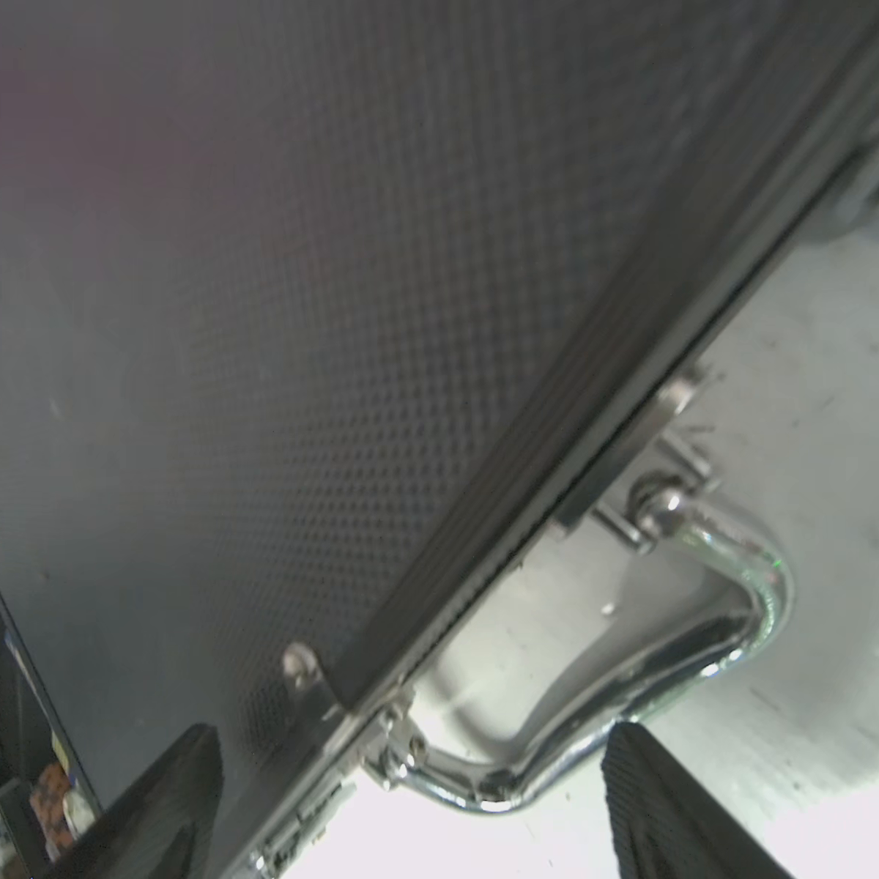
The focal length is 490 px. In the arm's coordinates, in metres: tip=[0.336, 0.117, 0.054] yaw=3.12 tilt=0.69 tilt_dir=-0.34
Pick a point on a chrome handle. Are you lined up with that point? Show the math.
Chrome handle: pixel (678, 514)
Where the gripper would land if lowered straight down: (394, 734)
Error right in the picture ≈ 0.036 m
Error up in the picture ≈ 0.040 m
Picture right, in the arm's axes = (cos(yaw), sin(yaw)) = (cos(3.12), sin(3.12)) = (-1.000, 0.022)
Picture up, in the arm's axes = (-sin(yaw), cos(yaw)) = (-0.022, -1.000)
Move = error right × picture right + error up × picture up = 0.036 × (-1.000, 0.022) + 0.040 × (-0.022, -1.000) = (-0.037, -0.039) m
New position = tip + move = (0.336, 0.117) + (-0.037, -0.039) = (0.299, 0.078) m
Length of the move = √((-0.037)² + (-0.039)²) = 0.054 m
Lined up (within 0.02 m)? 0.054 ≥ 0.02, so no
